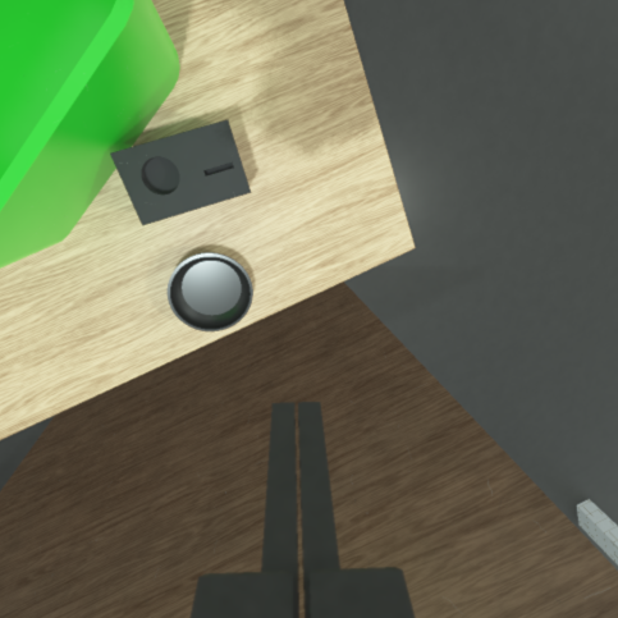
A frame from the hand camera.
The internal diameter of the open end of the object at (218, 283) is 3.6 inches.
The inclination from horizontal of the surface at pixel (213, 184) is 0 deg.
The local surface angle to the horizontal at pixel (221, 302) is 0 deg.
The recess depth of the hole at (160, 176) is 0.5 inches.
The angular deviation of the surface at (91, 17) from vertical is 90 deg.
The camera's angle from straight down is 26 deg.
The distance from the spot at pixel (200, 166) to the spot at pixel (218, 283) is 5.8 inches.
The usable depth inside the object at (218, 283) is 0.7 inches.
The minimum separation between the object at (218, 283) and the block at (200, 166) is 2.0 inches.
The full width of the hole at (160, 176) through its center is 1.3 inches.
